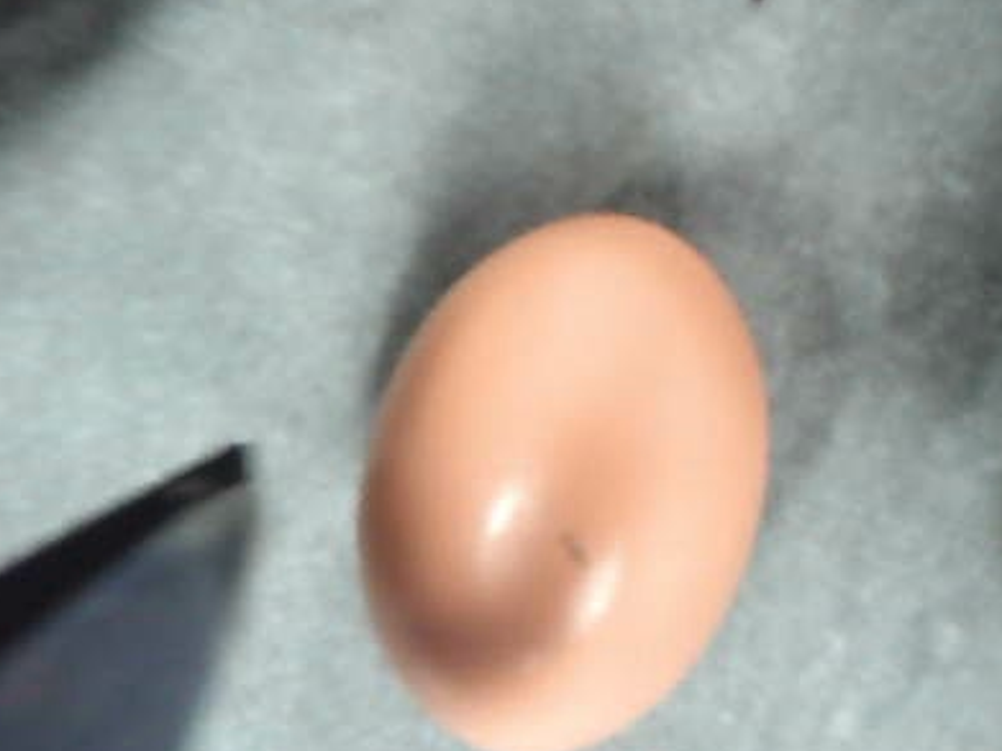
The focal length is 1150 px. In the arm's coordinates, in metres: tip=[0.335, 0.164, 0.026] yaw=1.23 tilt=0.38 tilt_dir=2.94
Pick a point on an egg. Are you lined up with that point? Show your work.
Egg: at (567, 480)
Spot straight below the gripper: (634, 473)
Gap right in the image: about -0.005 m
Gap up in the image: about 0.002 m
Image right, in the arm's axes = (cos(yaw), sin(yaw)) = (cos(1.23), sin(1.23)) = (0.334, 0.942)
Image up, in the arm's axes = (-sin(yaw), cos(yaw)) = (-0.942, 0.334)
Move = gap right * image right + gap up * image up = -0.005 * (0.334, 0.942) + 0.002 * (-0.942, 0.334) = (-0.004, -0.004) m
Goal = tip + move = (0.335, 0.164) + (-0.004, -0.004) = (0.331, 0.160) m
Length of the move = sqrt((-0.004)^2 + (-0.004)^2) = 0.006 m
Lined up (within 0.02 m)? 0.006 < 0.02, so yes
